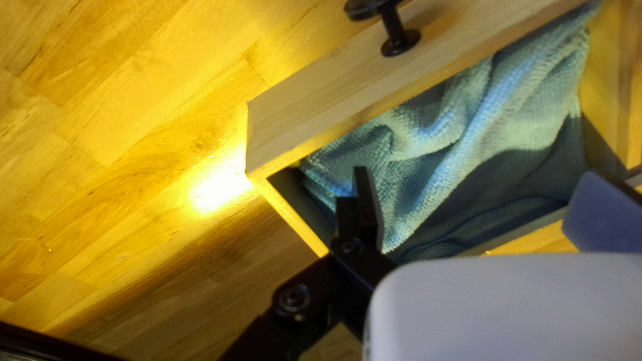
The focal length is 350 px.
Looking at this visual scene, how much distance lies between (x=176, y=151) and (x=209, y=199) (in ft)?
0.19

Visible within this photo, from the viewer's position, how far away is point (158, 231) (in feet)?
1.16

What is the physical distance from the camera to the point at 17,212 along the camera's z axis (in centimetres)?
31.1

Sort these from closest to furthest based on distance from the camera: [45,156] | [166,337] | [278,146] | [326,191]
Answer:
[278,146] → [326,191] → [45,156] → [166,337]

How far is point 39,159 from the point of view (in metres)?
0.28

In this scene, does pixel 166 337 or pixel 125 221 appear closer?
pixel 125 221

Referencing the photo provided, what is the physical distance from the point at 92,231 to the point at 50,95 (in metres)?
0.14

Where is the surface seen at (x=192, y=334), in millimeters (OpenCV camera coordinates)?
(-174, 202, 478)

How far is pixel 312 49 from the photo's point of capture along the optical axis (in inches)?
10.58

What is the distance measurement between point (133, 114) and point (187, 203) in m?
0.10

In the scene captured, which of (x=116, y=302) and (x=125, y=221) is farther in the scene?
(x=116, y=302)

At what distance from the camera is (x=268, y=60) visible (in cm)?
26.8

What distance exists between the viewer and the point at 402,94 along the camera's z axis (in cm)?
13.0

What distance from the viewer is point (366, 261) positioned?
0.10 m

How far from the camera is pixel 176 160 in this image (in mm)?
308

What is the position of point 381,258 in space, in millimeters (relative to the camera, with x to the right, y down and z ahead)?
(17, 20, 97)

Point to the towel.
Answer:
[451, 130]

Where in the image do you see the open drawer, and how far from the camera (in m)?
(351,86), 0.147 m
